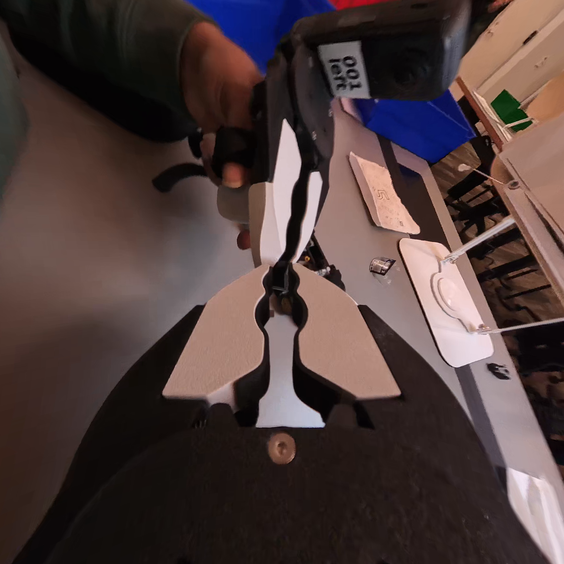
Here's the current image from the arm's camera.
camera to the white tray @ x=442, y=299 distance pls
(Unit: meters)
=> It's roughly 0.405 m from the lens.
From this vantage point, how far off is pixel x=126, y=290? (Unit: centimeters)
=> Maybe 19.9 cm.
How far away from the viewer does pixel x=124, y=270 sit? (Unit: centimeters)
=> Looks like 20.4 cm.
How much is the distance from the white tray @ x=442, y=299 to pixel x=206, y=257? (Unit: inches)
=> I get 15.4 in.
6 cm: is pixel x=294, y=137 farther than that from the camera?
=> yes
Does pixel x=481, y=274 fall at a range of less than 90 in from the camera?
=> yes
